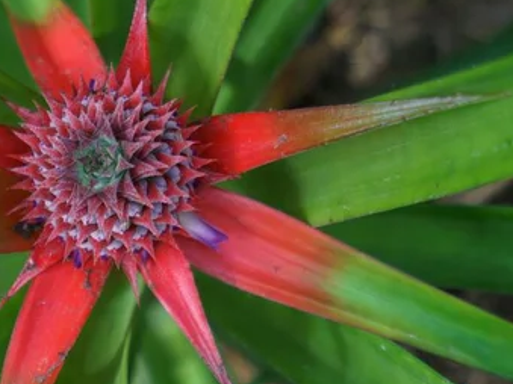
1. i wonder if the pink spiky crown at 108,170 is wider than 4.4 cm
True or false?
True.
